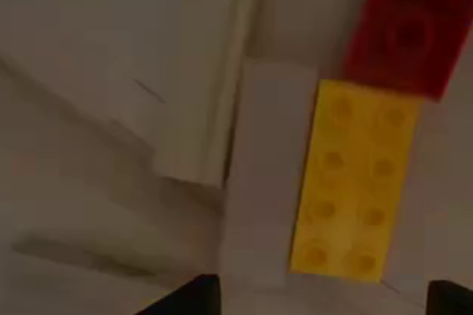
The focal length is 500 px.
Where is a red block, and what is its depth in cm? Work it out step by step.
Position in the image: (419, 9)
Edges: (362, 17), (459, 52)
Size in the image = sqrt((459 - 362)^2 + (52 - 17)^2) = 103 px
Actual size ≈ 3.1 cm
Distance from the camera = focal length * actual size / size in the image = 500 * 3.1 / 103 = 15.0 cm
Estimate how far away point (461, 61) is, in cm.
16.8
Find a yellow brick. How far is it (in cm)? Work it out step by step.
Position in the image: (364, 122)
Edges: (337, 276), (371, 89)
Size in the image = sqrt((371 - 337)^2 + (276 - 89)^2) = 190 px
Actual size ≈ 6.3 cm
Distance from the camera = focal length * actual size / size in the image = 500 * 6.3 / 190 = 16.6 cm
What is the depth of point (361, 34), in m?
0.148
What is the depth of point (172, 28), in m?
0.169
